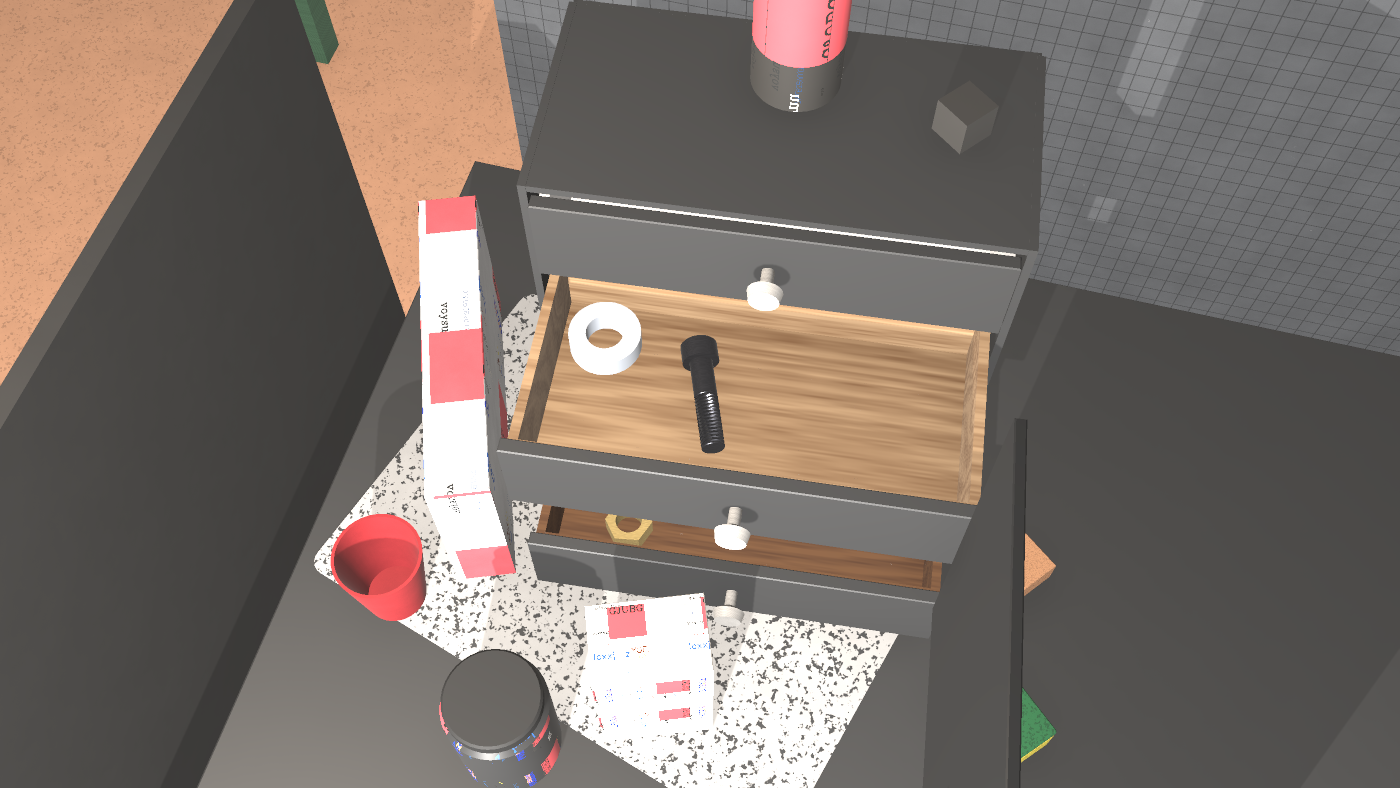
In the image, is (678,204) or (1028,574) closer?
(678,204)

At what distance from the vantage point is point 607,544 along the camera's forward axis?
1.16 meters

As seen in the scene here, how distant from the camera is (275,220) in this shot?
142.9cm

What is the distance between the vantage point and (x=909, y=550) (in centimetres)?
103.1

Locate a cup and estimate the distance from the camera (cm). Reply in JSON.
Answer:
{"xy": [381, 565], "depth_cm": 124.2}

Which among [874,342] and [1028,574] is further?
[1028,574]

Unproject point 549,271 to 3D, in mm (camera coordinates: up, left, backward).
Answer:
(97, 119, -1056)

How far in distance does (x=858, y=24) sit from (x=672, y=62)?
386 millimetres

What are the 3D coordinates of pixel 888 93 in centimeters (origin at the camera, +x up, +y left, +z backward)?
(23.2, -14.6, -102.9)

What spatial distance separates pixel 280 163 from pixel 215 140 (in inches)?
5.50

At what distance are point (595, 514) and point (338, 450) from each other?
0.61 meters

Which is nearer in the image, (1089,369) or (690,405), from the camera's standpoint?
(690,405)

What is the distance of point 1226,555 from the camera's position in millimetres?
1262

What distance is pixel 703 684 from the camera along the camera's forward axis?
106.3cm

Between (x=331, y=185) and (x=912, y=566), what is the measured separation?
80.3 centimetres

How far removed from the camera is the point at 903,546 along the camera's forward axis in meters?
1.03

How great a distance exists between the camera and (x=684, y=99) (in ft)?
3.37

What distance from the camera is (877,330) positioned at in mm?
1124
